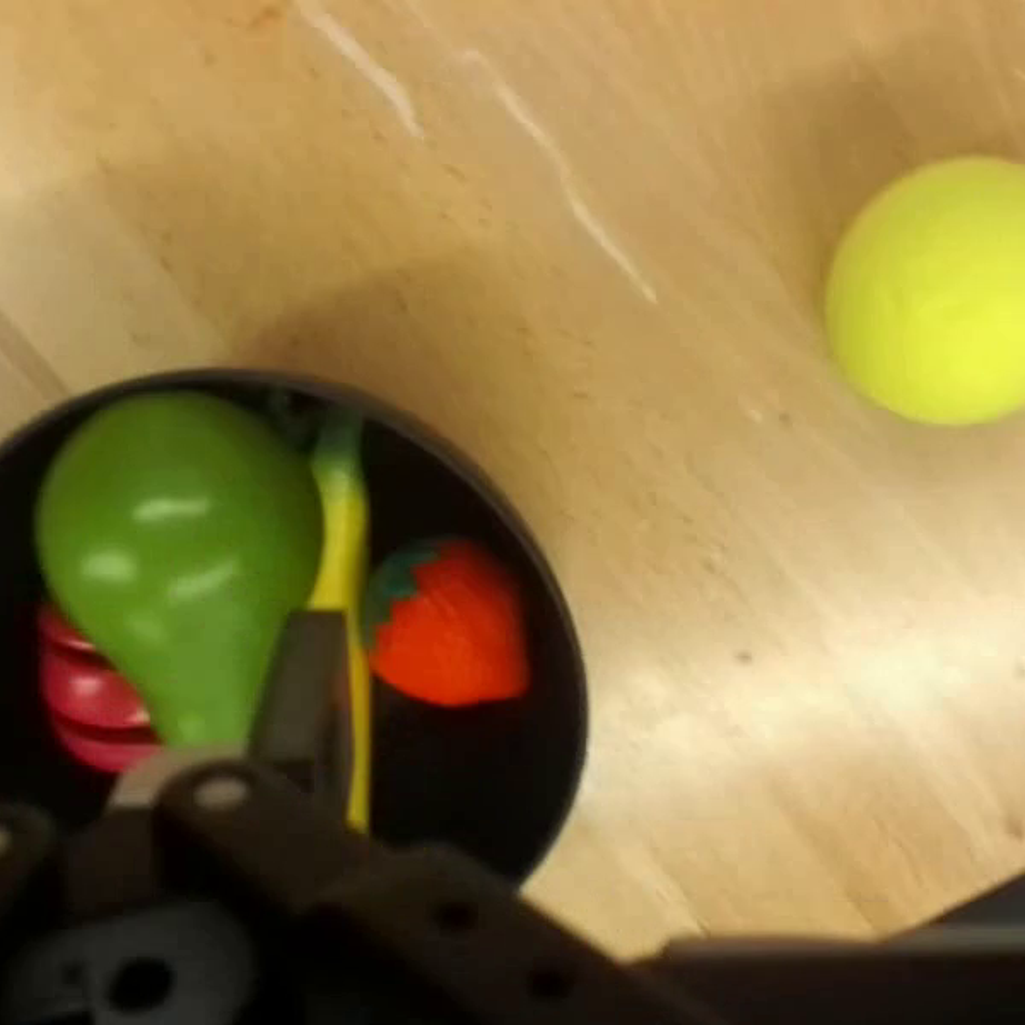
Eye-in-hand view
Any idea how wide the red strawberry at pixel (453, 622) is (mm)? approx. 39 millimetres
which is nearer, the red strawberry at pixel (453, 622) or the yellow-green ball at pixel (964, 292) the yellow-green ball
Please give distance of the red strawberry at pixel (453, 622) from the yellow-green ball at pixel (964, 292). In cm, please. approx. 14 centimetres
